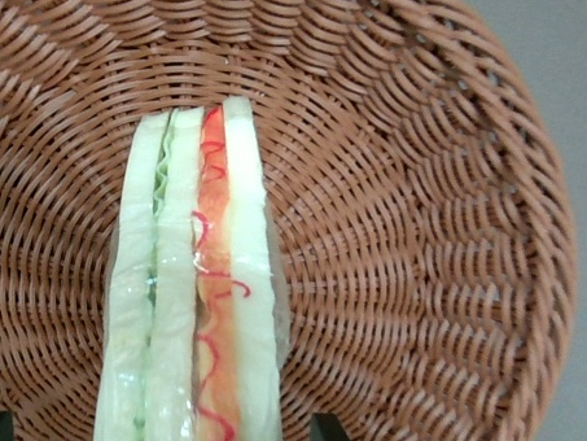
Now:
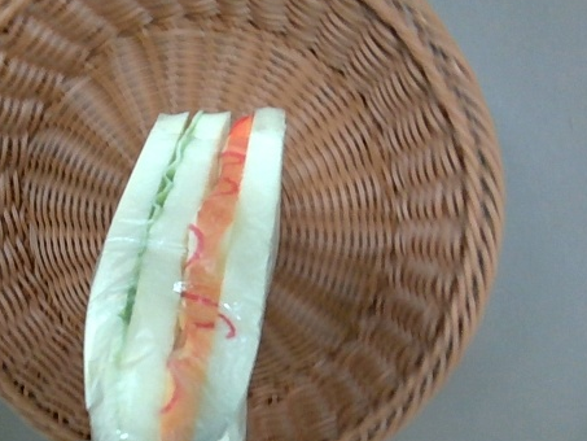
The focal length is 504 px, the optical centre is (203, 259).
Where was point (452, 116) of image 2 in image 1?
[533, 210]
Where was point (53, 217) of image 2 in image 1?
[4, 262]
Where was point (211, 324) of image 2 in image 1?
moved
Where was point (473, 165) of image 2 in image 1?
[549, 270]
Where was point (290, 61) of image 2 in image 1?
[328, 112]
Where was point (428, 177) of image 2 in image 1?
[478, 270]
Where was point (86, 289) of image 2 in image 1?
[36, 357]
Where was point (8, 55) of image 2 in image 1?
out of view
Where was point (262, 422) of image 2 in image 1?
out of view
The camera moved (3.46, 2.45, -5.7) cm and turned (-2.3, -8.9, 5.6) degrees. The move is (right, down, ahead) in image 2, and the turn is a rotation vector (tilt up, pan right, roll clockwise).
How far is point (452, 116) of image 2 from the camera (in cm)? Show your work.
Match in image 1: (533, 210)
Lens distortion: small
Without the rotation = (533, 210) rotated by (2.3, 8.9, -5.6) degrees = (653, 141)
Shift in x = 653 - 452 = 201 px
Pixels from centre = 653 - 203 = 450 px
Depth = (focal length * move right - pixels from centre * move ahead) / shift = (504 * 3.46 - 450 * (-5.7)) / 201 = (1743.84 - (-2565)) / 201 = 4308.84 / 201 = 21.4 cm
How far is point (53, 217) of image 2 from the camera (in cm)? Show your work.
Match in image 1: (4, 262)
Lens distortion: small
Without the rotation = (4, 262) rotated by (2.3, 8.9, -5.6) degrees = (90, 257)
Shift in y = 257 - 217 = 40 px
Pixels from centre = 257 - 259 = -2 px
Depth = (focal length * move down - pixels from centre * move ahead) / shift = (504 * 2.45 - (-2) * (-5.7)) / 40 = (1234.8 - 11.4) / 40 = 1223.4 / 40 = 30.6 cm
